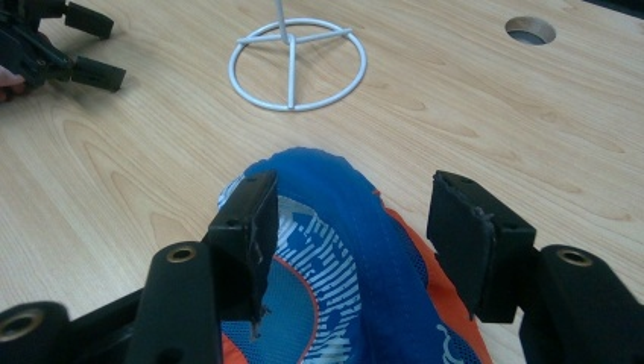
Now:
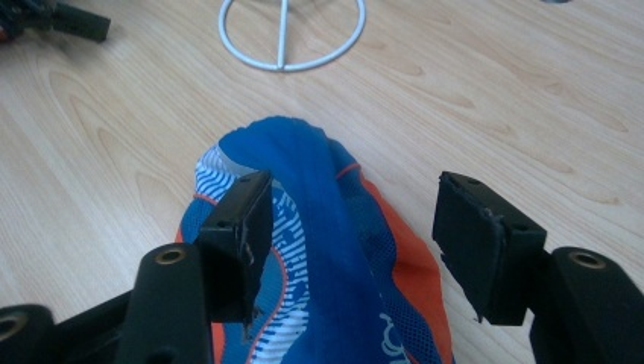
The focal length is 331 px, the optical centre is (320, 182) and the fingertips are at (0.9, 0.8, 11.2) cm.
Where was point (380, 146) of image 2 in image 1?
[393, 176]
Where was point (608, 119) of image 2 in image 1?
[604, 142]
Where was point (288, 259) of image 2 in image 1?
[318, 288]
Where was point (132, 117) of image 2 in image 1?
[146, 159]
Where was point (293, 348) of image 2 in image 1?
out of view
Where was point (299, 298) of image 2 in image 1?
[335, 326]
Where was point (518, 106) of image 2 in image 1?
[519, 134]
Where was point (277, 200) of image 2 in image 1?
[303, 228]
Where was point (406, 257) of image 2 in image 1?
[436, 279]
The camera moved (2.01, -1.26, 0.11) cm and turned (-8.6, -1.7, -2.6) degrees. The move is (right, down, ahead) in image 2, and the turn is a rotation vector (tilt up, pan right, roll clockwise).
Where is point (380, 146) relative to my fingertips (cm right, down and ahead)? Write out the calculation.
In image 1: (393, 176)
Lens distortion: small
Corrected for the turn = (393, 176) rotated by (8.6, 1.7, 2.6) degrees = (406, 129)
Shift in x = 406 - 380 = 26 px
Pixels from centre = 406 - 320 = 86 px
Depth = (focal length · move right - pixels from centre · move ahead) / shift = (331 · 2.01 - 86 · 0.11) / 26 = (665.31 - 9.46) / 26 = 655.85 / 26 = 25.2 cm
Right of the camera = (x - centre x) · depth / focal length = (380 - 320) · 25.2 / 331 = 4.6 cm
Down from the camera = (y - centre y) · depth / focal length = (146 - 182) · 25.2 / 331 = -2.7 cm
From the fingertips = (right, down, depth) - fingertips = (4.6, -2.7, 25.2) - (0.9, 0.8, 11.2) = (3.7, -3.5, 14.0) cm
Would the fingertips close on that exact spot? no
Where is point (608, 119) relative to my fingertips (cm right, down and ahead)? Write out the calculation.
In image 1: (604, 142)
Lens distortion: small
Corrected for the turn = (604, 142) rotated by (8.6, 1.7, 2.6) degrees = (633, 103)
Shift in x = 633 - 608 = 25 px
Pixels from centre = 633 - 320 = 313 px
Depth = (focal length · move right - pixels from centre · move ahead) / shift = (331 · 2.01 - 313 · 0.11) / 25 = (665.31 - 34.43) / 25 = 630.88 / 25 = 25.2 cm
Right of the camera ≈ 22.2 cm
Down from the camera ≈ -4.9 cm
From the fingertips = (right, down, depth) - fingertips = (22.2, -4.9, 25.2) - (0.9, 0.8, 11.2) = (21.3, -5.7, 14.0) cm
Would the fingertips close on that exact spot? no
